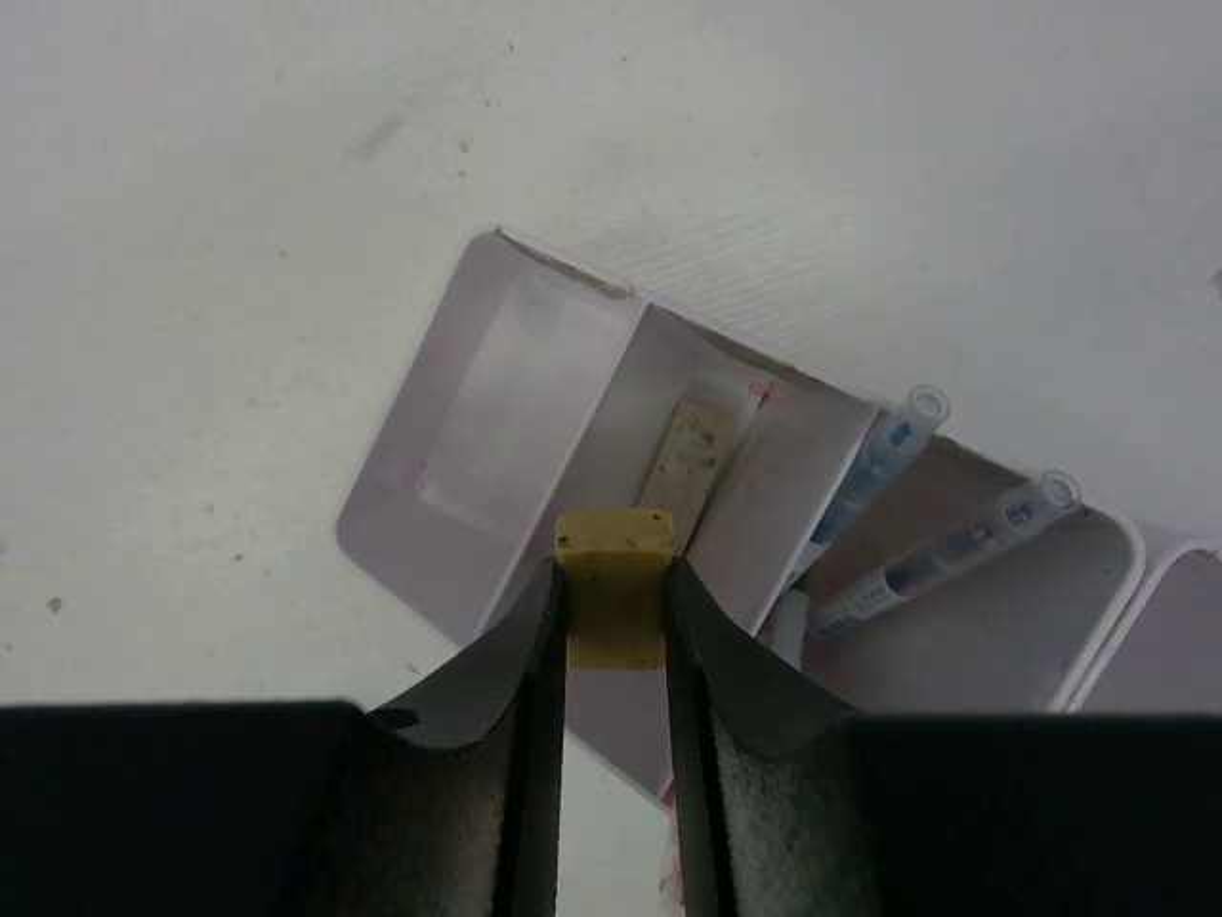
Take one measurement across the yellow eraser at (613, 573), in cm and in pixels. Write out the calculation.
Real span ≈ 3.2 cm
Edges: (613, 509), (613, 669)
Span in pixels = 669 - 509 = 160 px
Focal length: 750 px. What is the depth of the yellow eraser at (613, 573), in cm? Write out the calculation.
Distance from the camera = focal length * real span / span in pixels = 750 * 3.2 / 160 = 15.0 cm
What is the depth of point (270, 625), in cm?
27.2
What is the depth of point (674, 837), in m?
0.28
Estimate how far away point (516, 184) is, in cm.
25.2
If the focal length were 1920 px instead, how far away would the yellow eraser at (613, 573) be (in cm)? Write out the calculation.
Distance from the camera = focal length * real span / span in pixels = 1920 * 3.2 / 160 = 38.4 cm
